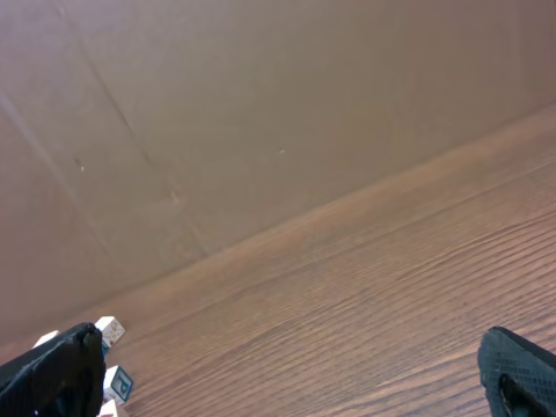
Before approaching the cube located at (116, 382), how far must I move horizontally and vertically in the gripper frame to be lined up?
Move 19.9 centimetres to the left and 26.7 centimetres down.
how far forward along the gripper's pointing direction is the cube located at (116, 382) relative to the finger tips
21.3 centimetres more.
